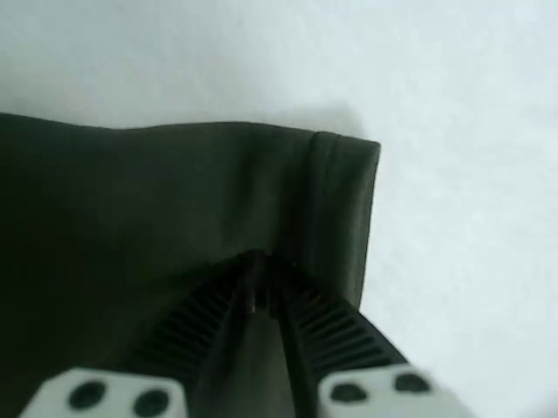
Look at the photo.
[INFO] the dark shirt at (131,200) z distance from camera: 12.5 cm
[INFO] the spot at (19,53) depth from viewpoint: 11.6 cm
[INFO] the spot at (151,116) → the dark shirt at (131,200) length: 2.7 cm
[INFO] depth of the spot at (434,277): 13.6 cm
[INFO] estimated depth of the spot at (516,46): 11.1 cm
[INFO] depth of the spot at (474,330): 14.2 cm
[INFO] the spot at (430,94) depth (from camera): 11.6 cm
